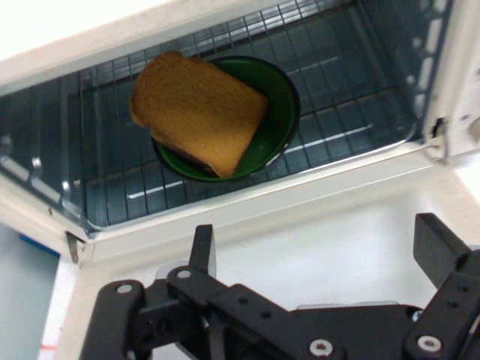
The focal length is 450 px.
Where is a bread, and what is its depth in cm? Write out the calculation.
Position in the image: (199, 110)
Endpoints: (139, 76), (251, 140)
Span in the image = √((251 - 139)² + (140 - 76)²) = 129 px
Actual span ≈ 14.0 cm
Depth = focal length × actual span / span in the image = 450 × 14.0 / 129 = 48.8 cm
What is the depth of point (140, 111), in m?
0.483
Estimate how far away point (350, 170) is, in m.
0.500
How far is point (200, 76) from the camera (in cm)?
50.2
